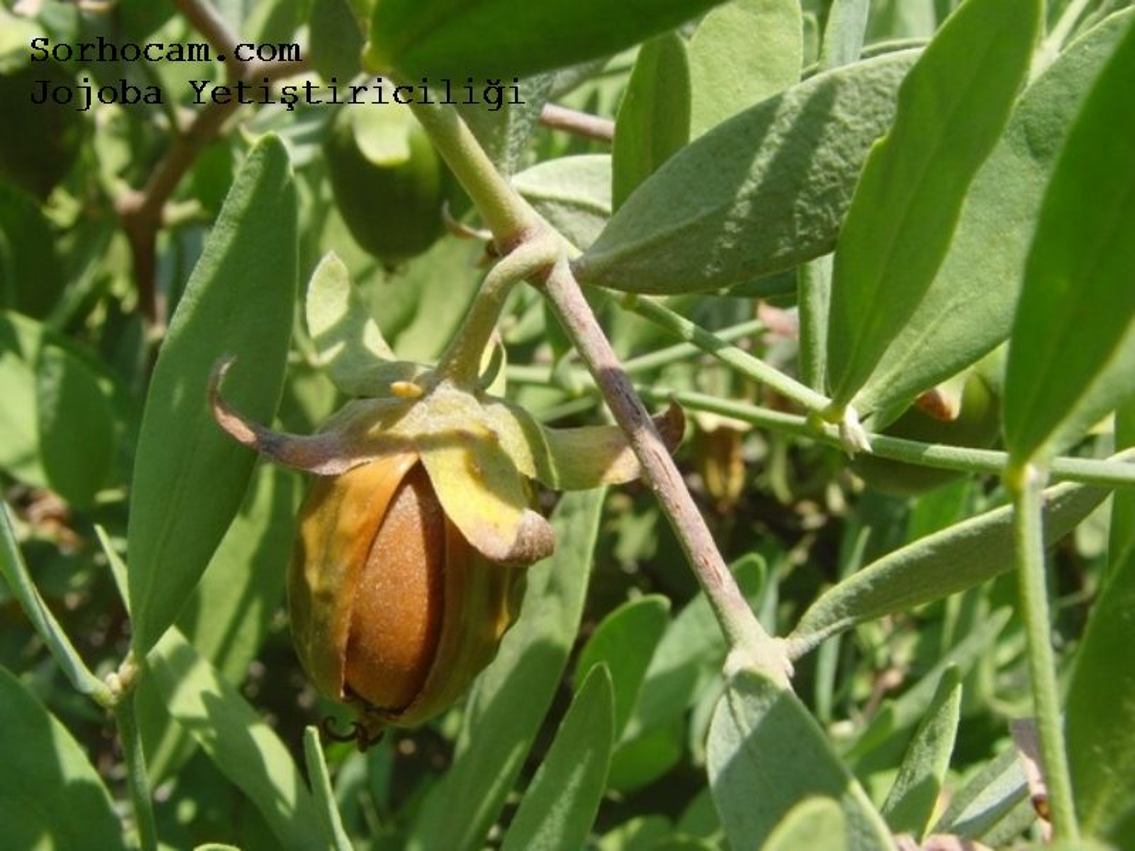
<question>From the image, estimate how long the green leaf at (179,383) really is. In cm, please. Leave out the unit.</question>
<answer>3.4</answer>
<question>If you stretched a string from the green leaf at (179,383) straight to the brown seed capsule at (393,596), how long would it be (cm)? Leave out the unit.</question>
<answer>2.0</answer>
<question>More than 3 cm wide: is that true of the brown seed capsule? Write 1 for yes and 0 for no.</question>
<answer>0</answer>
